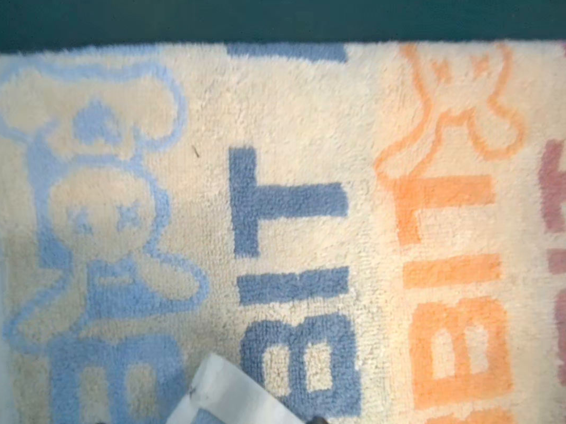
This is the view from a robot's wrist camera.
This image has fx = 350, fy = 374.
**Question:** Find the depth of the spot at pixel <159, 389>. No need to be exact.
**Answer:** roughly 109mm

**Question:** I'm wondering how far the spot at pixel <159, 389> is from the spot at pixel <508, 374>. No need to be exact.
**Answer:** roughly 135mm

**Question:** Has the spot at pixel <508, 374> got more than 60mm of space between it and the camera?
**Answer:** yes

